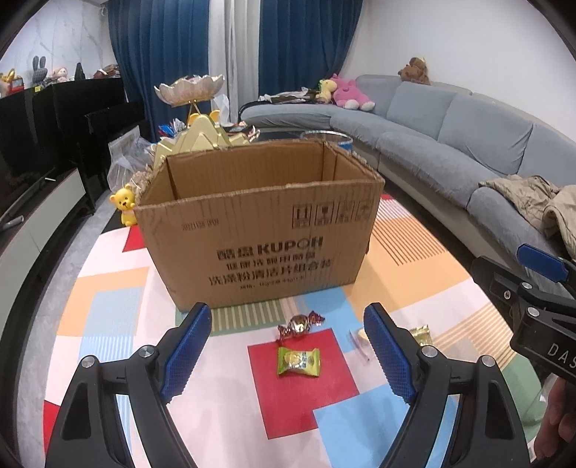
[request] What's the camera's distance to pixel (95, 212)?
a: 35.4 inches
b: 51.2 inches
[reply] b
[request] Work out which of pixel (364, 131) and pixel (265, 297) is closer to the camera.
a: pixel (265, 297)
b: pixel (364, 131)
[reply] a
[request] I'm wondering how far pixel (259, 400) is from pixel (209, 81).
a: 107.0 inches
b: 65.8 inches
c: 40.5 inches
d: 24.9 inches
[reply] d
[request] depth of pixel (172, 344)
a: 3.0 inches
b: 6.1 inches
c: 1.5 inches
d: 0.7 inches
[reply] a
[request] From the camera, how far is pixel (209, 81)?
a: 30.3 inches
b: 51.4 inches
c: 87.1 inches
d: 17.9 inches
[reply] d
[request] Give me the depth of pixel (259, 400).
a: 6.9 inches
b: 12.1 inches
[reply] a
[request] Q: distance between pixel (364, 131) and pixel (172, 344)?
a: 61.9 inches
b: 88.3 inches
c: 43.4 inches
d: 30.5 inches
[reply] a
